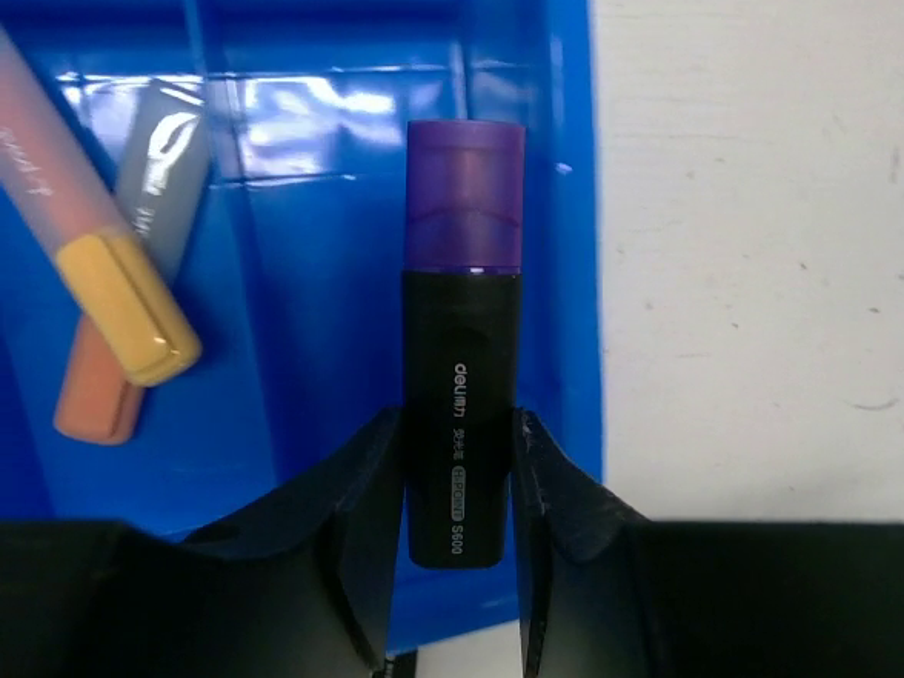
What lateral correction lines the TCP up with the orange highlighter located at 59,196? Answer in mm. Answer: left 115 millimeters
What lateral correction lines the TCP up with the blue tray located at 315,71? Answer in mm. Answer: left 51 millimeters
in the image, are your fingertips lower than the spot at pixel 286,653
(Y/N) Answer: N
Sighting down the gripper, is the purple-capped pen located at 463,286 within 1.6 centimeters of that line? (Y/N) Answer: N
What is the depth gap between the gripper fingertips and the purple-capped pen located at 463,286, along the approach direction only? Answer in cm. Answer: approx. 1.1 centimeters
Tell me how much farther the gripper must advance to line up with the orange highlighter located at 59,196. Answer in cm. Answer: approx. 6.0 centimeters
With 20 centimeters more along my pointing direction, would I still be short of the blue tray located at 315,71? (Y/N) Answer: N
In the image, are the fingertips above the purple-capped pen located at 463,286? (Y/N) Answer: N
